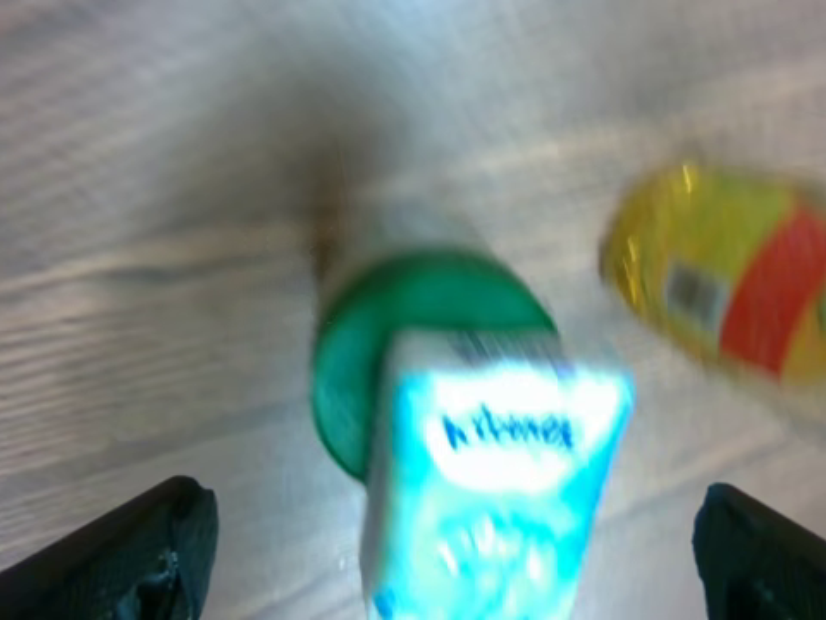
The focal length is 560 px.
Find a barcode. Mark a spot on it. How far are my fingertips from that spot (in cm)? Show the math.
Where the fingertips would meet: at (443, 509), depth ≈ 9.5 cm
Barcode: at (694, 290), depth ≈ 16.9 cm
Ahead = object depth − fingertip depth = 16.9 − 9.5 = 7.4 cm
Right of the fingertips ≈ 7.6 cm
Down from the fingertips ≈ -4.0 cm
Straight-line distance = √(ahead² + right² + down²) = √(7.4² + 7.6² + (-4.0)²) = 11.3 cm
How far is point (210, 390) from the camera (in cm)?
21.7
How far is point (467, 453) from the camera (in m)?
0.113
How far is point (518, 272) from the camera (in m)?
0.222
